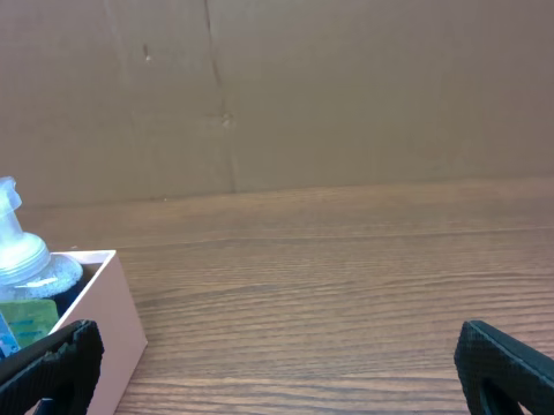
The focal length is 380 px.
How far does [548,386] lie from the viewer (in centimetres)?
6.4

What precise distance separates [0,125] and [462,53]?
2.375ft

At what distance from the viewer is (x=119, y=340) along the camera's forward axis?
301 millimetres

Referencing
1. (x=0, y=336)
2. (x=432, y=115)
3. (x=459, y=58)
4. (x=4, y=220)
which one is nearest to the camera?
(x=4, y=220)

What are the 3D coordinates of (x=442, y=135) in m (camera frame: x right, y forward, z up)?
(0.259, 0.585, 0.113)

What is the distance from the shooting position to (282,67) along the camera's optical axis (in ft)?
1.80

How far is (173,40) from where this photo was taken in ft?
1.76

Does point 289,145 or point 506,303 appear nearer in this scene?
point 506,303

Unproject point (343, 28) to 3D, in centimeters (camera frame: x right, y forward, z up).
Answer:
(9.3, 52.1, 25.1)

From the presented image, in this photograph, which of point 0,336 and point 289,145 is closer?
point 0,336

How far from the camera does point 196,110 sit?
0.58m

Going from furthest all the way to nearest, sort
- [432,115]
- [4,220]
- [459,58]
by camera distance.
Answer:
[432,115] → [459,58] → [4,220]

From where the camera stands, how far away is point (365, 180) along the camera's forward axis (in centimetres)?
62.3

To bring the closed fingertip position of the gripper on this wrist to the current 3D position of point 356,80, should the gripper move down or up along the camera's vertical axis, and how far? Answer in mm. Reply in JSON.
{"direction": "up", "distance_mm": 223}

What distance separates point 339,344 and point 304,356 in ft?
0.11

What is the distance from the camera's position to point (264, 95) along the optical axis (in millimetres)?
568

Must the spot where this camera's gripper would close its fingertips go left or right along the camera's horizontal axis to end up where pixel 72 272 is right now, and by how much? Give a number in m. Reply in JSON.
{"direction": "left", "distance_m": 0.157}

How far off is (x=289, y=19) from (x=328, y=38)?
0.06m

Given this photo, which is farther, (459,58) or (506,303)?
(459,58)

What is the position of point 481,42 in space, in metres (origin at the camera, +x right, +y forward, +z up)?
(0.287, 0.522, 0.232)

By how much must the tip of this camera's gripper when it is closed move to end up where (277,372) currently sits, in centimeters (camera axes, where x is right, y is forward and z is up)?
(0.2, 21.4, -10.2)

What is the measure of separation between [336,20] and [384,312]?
39.5 centimetres

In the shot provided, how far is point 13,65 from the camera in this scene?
1.832 feet

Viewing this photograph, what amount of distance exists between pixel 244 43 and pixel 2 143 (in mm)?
439

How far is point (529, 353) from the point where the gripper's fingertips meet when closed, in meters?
0.06

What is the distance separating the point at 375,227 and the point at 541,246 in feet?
0.62

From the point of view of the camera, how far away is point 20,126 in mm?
602
